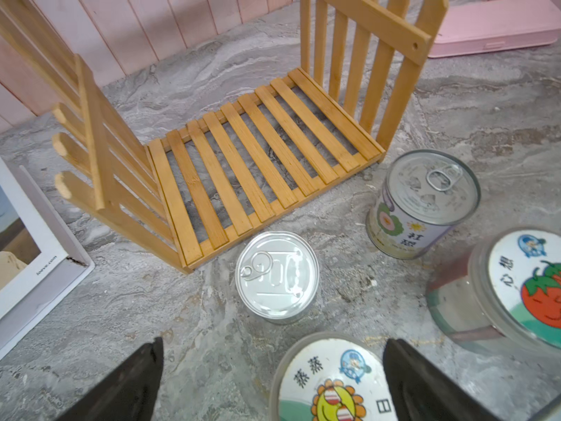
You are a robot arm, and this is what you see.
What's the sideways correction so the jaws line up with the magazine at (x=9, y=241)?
32 cm to the left

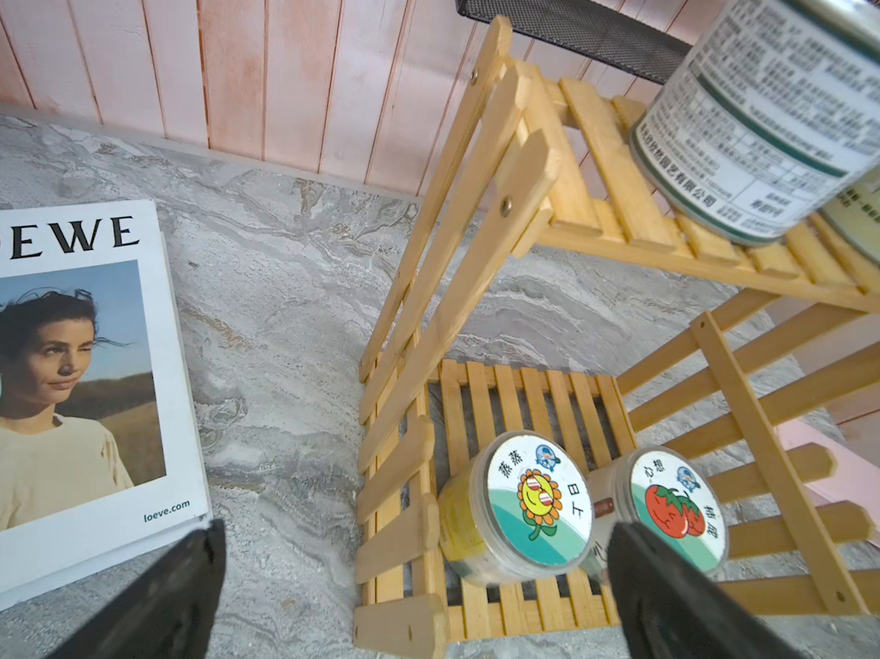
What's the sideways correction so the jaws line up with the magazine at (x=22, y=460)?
24 cm to the left

